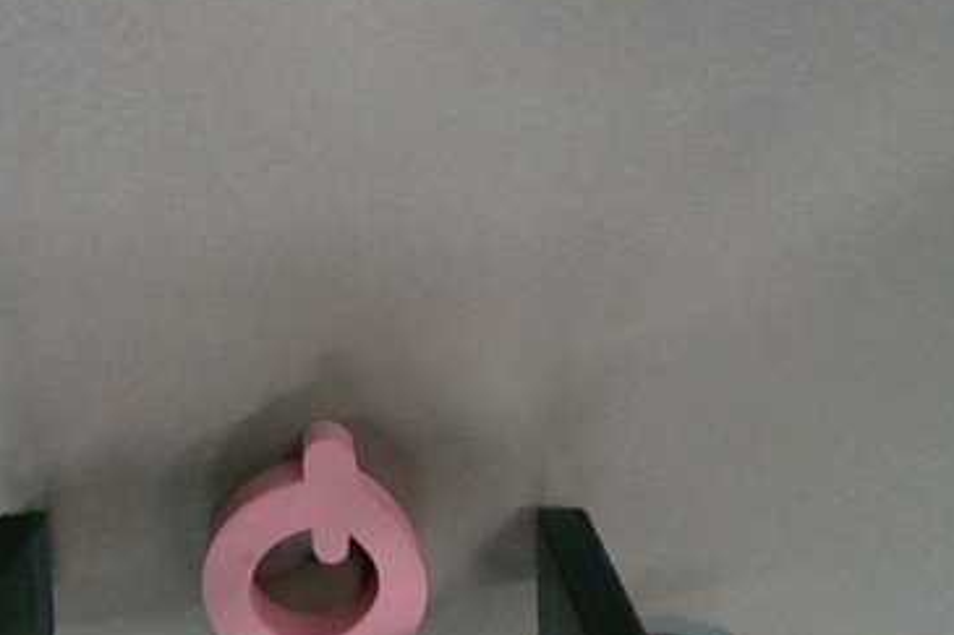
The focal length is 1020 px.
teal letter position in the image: Teal letter not found.
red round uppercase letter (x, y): (x=314, y=578)
